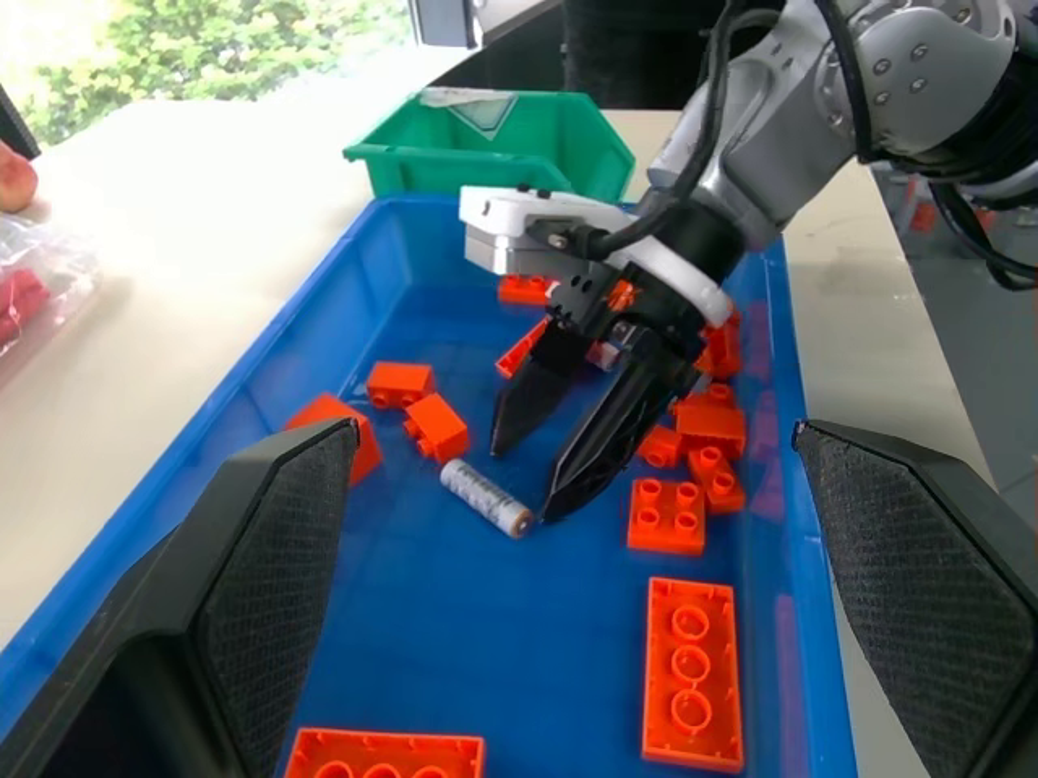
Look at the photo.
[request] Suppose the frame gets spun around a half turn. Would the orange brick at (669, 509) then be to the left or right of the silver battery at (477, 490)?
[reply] Left
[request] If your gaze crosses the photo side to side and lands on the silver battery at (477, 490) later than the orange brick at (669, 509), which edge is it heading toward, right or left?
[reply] Left
